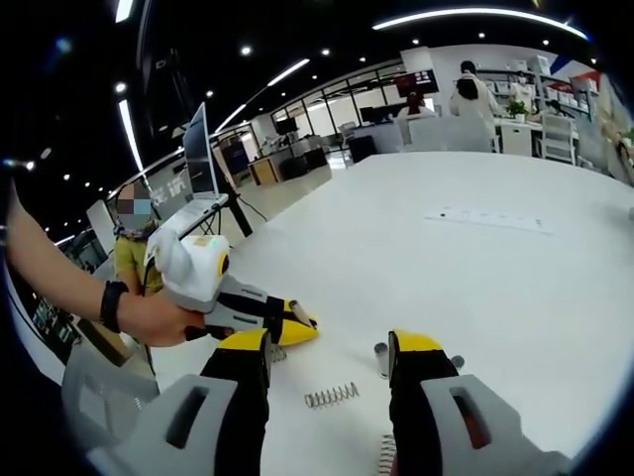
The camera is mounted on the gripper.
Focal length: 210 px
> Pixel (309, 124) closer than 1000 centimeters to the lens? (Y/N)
Y
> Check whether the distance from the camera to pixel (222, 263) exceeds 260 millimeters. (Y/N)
N
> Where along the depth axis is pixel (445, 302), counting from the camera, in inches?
Roughly 8.7 inches
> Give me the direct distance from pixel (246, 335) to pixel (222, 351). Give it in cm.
Roughly 1.9 centimeters
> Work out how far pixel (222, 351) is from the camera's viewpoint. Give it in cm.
Roughly 7.6 centimeters
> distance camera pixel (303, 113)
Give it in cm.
Roughly 534.8 centimeters
